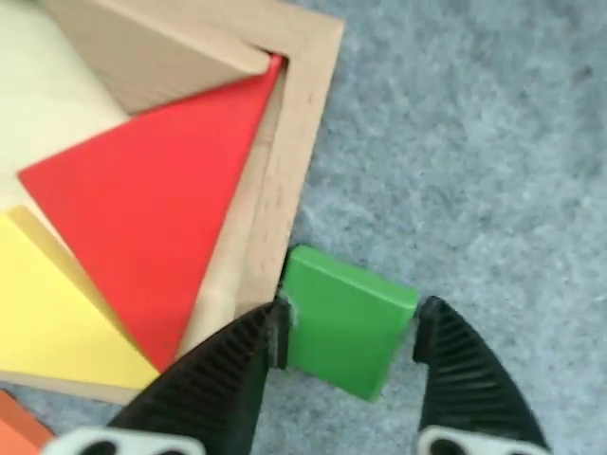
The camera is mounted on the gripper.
the wood-coloured triangle at pixel x=143, y=48 distance to camera (cm)	8.7
true width of the green square (cm)	3.5
farther item, the square wooden tray vs the green square	green square
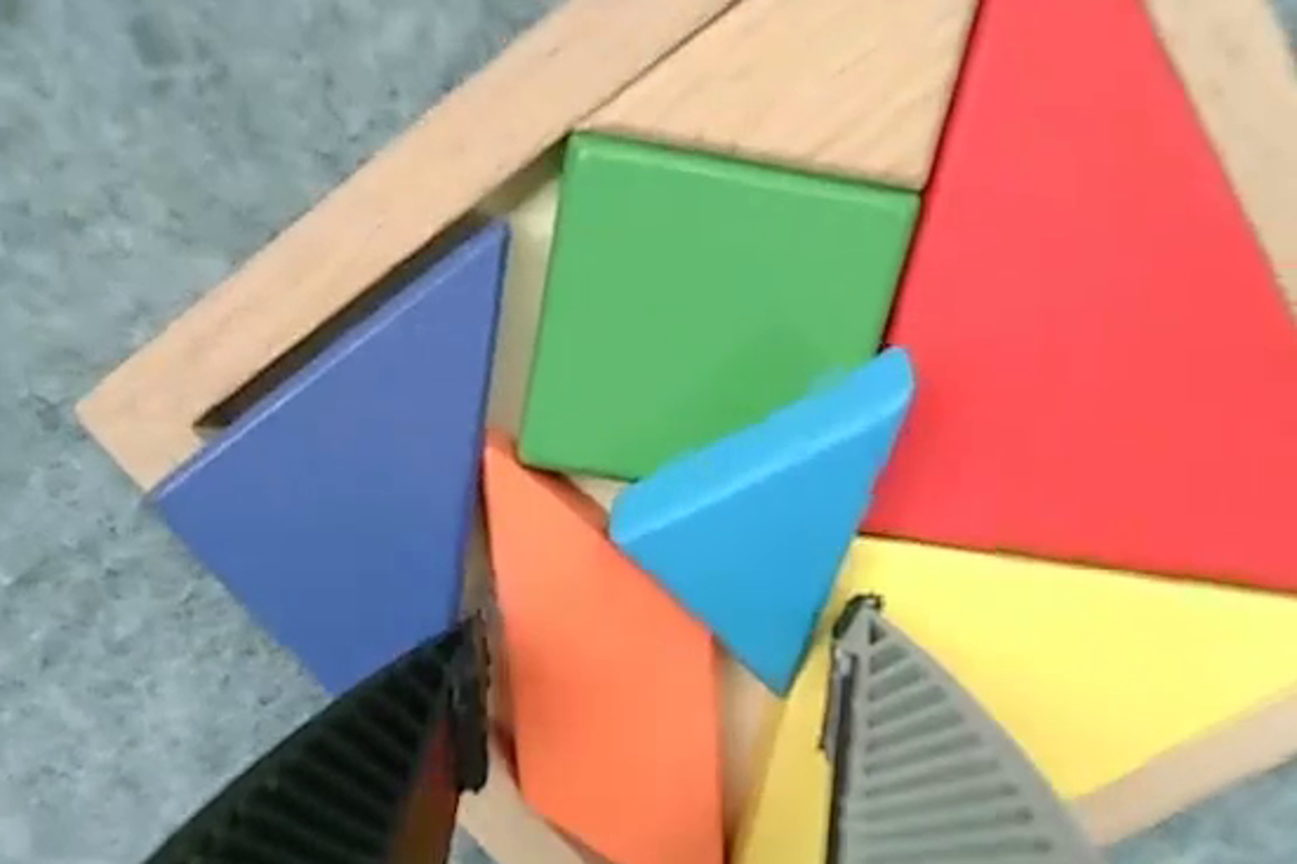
the green square distance to camera (cm)	10.8
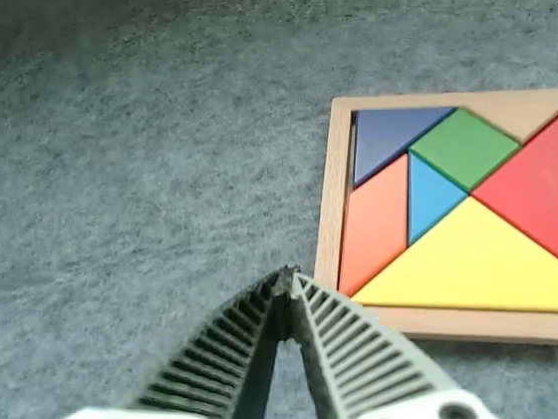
the green square distance to camera (cm)	20.0
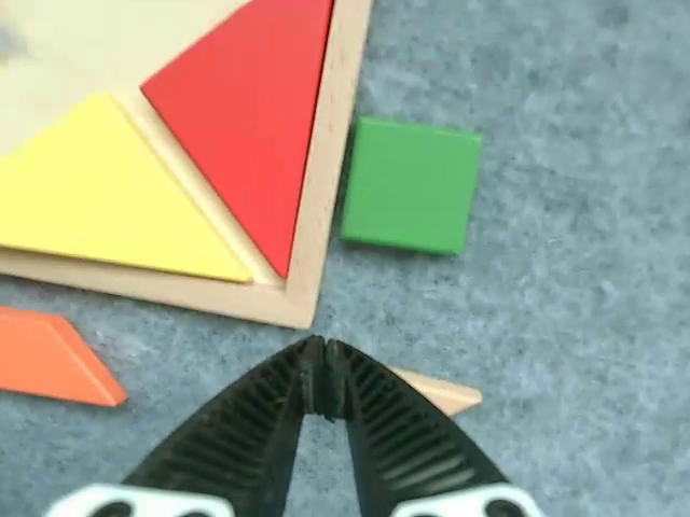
the green square distance to camera (cm)	13.6
